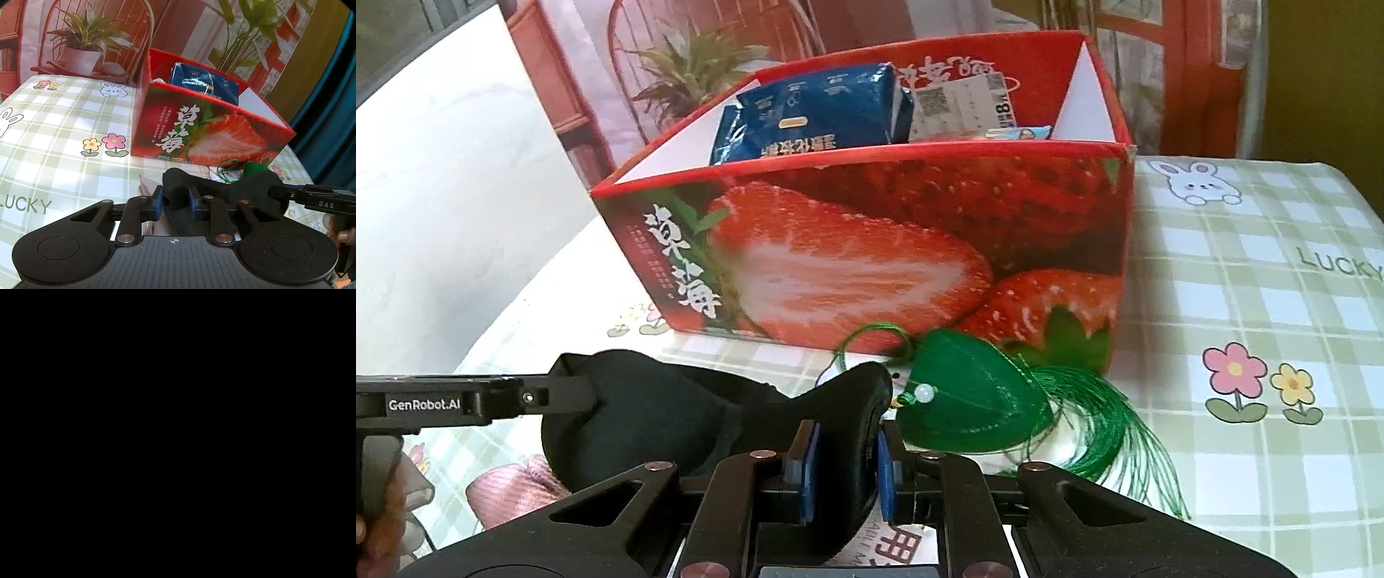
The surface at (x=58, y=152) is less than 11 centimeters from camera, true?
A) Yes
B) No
B) No
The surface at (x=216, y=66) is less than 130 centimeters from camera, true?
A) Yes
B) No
A) Yes
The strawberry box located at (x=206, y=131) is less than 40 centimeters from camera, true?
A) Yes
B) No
A) Yes
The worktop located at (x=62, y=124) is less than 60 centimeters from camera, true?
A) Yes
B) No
A) Yes
